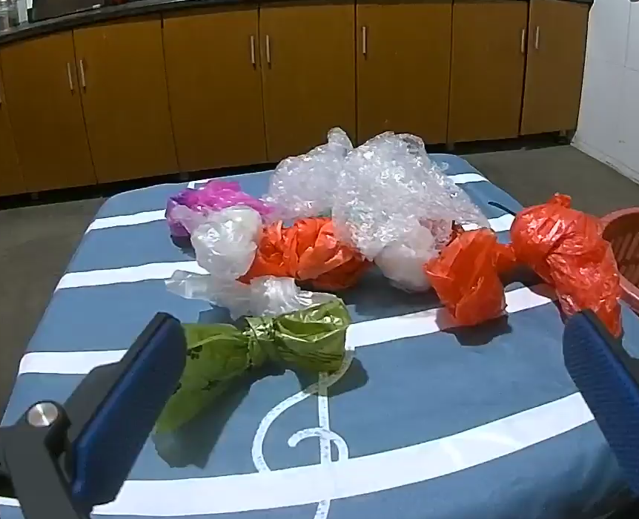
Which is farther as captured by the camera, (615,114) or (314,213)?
(615,114)

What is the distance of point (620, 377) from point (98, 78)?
1771mm

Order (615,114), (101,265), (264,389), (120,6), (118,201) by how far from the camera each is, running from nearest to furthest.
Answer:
(264,389) < (101,265) < (118,201) < (120,6) < (615,114)

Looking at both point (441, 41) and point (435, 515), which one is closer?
point (435, 515)

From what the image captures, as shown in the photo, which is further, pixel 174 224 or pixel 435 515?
pixel 174 224

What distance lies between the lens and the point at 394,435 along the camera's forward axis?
340 mm

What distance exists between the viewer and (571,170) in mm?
1685

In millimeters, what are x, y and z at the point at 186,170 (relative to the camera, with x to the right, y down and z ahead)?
(-527, -333, 1714)

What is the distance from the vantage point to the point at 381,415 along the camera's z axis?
0.358 meters

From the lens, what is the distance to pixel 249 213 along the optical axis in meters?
0.468

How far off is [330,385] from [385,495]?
11.8cm

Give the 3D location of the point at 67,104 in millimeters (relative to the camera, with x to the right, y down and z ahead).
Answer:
(-984, -546, 1483)

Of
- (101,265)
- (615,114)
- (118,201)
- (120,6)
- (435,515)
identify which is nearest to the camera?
(435,515)

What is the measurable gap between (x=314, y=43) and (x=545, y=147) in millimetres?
1191

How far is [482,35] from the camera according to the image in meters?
1.571

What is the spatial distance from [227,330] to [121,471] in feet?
1.000

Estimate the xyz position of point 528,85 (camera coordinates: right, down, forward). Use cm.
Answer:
(88.6, -73.4, 169.9)

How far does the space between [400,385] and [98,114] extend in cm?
159.9

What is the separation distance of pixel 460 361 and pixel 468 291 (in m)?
0.065

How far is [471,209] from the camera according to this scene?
438 millimetres

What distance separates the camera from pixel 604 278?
36.9 centimetres

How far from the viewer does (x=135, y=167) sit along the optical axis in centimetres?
166.7

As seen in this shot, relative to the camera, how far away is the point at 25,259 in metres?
1.352
